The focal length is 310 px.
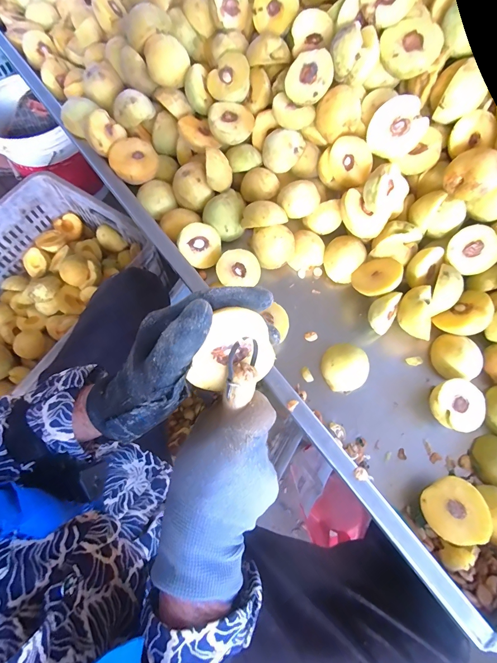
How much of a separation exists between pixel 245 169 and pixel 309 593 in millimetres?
569

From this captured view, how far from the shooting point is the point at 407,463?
1.292 ft

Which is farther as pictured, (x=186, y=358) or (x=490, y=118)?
(x=490, y=118)

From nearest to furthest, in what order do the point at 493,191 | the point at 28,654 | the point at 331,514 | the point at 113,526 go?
the point at 28,654, the point at 113,526, the point at 493,191, the point at 331,514

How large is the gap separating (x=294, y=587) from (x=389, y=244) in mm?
449

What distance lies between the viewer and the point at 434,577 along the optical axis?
1.017 ft

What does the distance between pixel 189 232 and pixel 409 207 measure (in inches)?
12.95

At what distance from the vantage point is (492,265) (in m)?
0.422

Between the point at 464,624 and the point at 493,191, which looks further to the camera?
the point at 493,191

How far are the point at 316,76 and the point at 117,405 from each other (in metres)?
0.472

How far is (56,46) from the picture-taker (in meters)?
0.603

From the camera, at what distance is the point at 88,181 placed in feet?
2.887

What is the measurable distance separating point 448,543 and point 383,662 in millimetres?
137

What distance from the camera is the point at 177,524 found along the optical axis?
20.7 centimetres

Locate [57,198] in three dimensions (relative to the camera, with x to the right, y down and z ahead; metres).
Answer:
(-0.469, -0.327, 0.759)

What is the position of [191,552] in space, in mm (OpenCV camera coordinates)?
(-38, 145, 203)

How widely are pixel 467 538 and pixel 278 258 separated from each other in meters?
0.400

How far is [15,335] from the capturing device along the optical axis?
2.283ft

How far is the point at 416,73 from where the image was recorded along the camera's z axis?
401 mm

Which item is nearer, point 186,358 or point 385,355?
point 186,358

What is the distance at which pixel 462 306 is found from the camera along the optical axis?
0.425 meters

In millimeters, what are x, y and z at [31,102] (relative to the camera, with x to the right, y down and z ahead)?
(-555, -585, 791)

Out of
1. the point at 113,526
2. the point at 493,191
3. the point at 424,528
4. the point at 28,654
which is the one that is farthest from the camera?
the point at 493,191
